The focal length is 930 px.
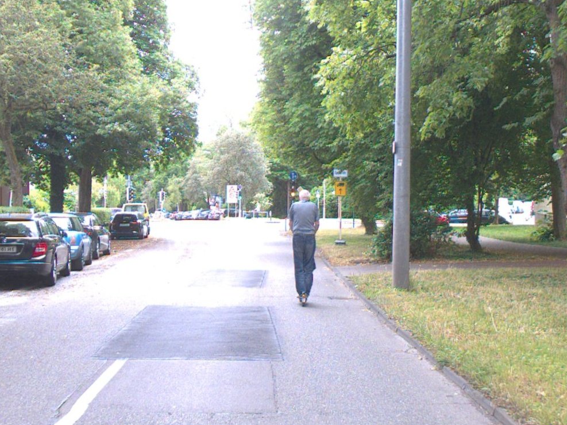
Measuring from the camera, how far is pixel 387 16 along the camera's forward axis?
2253 centimetres

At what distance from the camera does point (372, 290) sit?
55.0ft

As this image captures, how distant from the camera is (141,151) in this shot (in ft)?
134

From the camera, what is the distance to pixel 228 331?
468 inches

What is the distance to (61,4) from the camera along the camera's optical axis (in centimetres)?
3914

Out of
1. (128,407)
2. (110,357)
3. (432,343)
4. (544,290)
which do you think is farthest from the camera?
(544,290)

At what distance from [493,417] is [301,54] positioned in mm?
27055

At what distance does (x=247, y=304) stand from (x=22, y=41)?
1755 cm

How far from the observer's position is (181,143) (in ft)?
158

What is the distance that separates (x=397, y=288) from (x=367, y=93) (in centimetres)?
811

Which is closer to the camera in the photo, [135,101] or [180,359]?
[180,359]

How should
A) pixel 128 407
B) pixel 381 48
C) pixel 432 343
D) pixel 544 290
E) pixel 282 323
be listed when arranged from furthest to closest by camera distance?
pixel 381 48
pixel 544 290
pixel 282 323
pixel 432 343
pixel 128 407

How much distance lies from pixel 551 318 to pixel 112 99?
82.5 ft

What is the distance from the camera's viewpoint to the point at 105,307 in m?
14.9

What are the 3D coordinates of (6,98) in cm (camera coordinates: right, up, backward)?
(-933, 366, -3107)

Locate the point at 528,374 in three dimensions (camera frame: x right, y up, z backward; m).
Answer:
(2.09, -1.32, -7.94)

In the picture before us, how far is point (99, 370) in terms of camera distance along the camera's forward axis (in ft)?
29.6

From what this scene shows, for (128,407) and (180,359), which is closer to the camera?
(128,407)

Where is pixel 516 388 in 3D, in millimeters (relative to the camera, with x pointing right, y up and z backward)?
(1833, -1322, -7353)

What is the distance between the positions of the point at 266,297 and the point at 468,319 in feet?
19.6

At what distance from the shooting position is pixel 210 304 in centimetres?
1550

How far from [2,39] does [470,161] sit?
15057 mm
